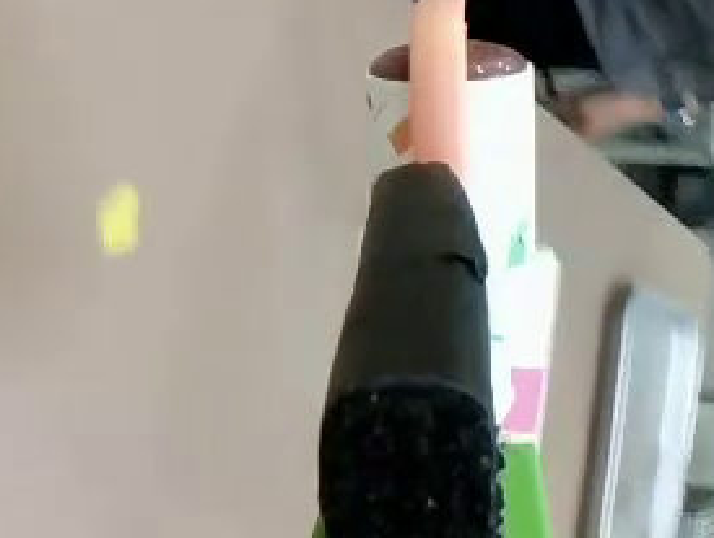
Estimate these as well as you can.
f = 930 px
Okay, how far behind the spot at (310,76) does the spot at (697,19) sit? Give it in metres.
about 0.239 m
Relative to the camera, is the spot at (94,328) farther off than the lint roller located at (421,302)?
yes
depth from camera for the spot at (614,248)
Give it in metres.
about 0.889 m
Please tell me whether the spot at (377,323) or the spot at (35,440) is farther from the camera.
the spot at (35,440)
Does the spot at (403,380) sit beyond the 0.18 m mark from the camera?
no
